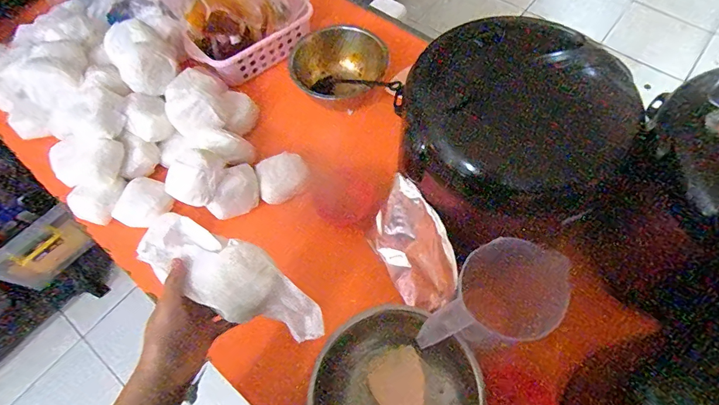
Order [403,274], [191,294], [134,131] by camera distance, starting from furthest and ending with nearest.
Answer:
[134,131], [403,274], [191,294]

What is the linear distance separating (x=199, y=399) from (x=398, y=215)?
30.9 cm

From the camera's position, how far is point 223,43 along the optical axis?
72.0cm

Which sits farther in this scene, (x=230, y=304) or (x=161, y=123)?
(x=161, y=123)

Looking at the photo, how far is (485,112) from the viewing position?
18.43 inches

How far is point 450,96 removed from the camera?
1.543ft

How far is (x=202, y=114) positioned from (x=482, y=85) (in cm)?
45.9

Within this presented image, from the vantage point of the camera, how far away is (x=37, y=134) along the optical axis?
0.78m

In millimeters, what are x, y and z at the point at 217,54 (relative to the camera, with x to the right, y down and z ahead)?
(-256, -267, 727)

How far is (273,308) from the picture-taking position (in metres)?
0.46

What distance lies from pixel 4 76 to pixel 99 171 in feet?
1.20

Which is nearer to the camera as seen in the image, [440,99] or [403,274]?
[440,99]

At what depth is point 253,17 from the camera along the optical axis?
2.315 ft

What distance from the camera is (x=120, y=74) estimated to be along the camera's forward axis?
69.1 centimetres

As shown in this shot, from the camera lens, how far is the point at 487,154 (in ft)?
1.53

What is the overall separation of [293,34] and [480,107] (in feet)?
1.47

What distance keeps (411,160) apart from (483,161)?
82mm

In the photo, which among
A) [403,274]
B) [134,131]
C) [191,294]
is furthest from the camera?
[134,131]

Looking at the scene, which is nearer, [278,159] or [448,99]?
[448,99]

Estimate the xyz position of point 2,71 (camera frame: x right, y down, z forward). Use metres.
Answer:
(-0.693, -0.254, 0.783)

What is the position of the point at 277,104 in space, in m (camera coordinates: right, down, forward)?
(-0.152, -0.183, 0.753)

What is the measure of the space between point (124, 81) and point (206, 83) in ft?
0.47

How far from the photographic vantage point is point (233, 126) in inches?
29.46
